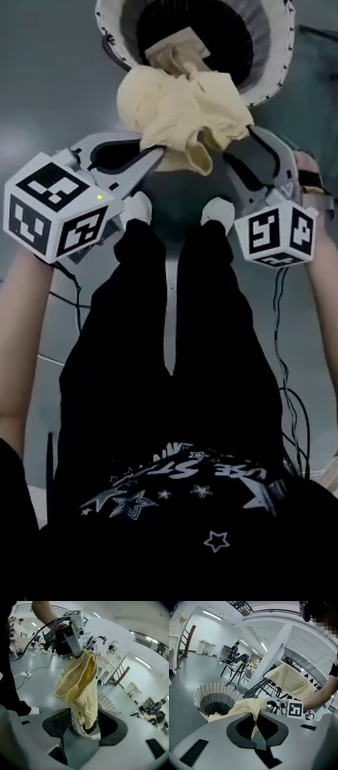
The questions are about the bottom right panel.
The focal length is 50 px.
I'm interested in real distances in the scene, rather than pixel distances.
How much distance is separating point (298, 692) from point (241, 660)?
52.49 inches

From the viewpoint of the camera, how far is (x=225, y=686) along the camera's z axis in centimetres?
52.3

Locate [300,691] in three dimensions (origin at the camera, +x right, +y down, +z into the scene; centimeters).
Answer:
(45.1, 5.7, 37.1)

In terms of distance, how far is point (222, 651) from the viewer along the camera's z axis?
2883 mm

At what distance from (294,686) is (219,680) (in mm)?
1478

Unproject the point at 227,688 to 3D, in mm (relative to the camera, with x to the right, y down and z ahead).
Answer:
(-303, 36, 541)

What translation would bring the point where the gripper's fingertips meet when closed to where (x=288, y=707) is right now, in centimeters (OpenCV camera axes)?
(13.2, 3.2, 5.6)

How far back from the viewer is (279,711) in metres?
0.194

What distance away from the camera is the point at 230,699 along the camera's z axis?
586 millimetres

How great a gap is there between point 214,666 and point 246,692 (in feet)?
6.115

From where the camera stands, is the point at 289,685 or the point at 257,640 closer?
the point at 289,685

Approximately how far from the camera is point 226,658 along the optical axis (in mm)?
3455

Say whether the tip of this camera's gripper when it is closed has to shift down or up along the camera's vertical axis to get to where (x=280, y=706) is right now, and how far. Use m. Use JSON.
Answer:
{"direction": "down", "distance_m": 0.040}

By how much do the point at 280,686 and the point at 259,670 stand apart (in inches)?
35.76

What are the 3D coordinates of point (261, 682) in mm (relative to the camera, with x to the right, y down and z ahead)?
(98, -33, 579)

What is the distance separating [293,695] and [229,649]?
4598 mm

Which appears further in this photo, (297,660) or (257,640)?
(257,640)

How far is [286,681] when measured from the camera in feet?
1.434

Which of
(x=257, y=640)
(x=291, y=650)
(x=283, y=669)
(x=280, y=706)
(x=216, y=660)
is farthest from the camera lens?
(x=257, y=640)

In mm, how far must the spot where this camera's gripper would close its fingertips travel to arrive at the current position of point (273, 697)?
155

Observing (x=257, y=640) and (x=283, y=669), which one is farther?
(x=257, y=640)

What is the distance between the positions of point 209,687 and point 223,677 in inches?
42.35

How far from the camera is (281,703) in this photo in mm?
199

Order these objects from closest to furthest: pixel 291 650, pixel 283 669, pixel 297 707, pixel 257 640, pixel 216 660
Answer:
pixel 297 707 → pixel 283 669 → pixel 291 650 → pixel 216 660 → pixel 257 640

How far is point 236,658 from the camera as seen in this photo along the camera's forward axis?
128.1cm

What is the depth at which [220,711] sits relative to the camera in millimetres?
589

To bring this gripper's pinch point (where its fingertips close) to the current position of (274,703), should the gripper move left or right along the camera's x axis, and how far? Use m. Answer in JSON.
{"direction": "right", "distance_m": 0.089}
